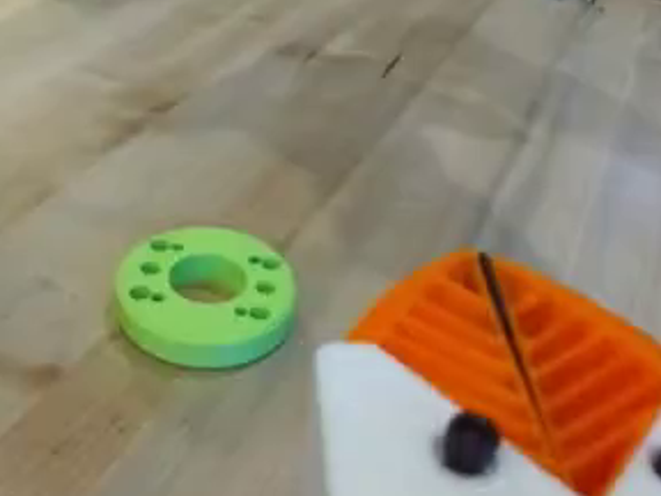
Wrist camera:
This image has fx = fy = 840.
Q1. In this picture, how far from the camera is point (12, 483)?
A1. 0.321 m.

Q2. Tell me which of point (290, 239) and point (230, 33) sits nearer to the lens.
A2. Point (290, 239).

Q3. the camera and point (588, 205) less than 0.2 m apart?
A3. No.

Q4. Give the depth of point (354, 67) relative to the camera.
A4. 0.668 m.

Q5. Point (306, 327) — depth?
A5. 0.419 m.

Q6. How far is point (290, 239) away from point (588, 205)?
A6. 0.206 m.

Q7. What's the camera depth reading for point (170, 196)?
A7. 0.493 m.

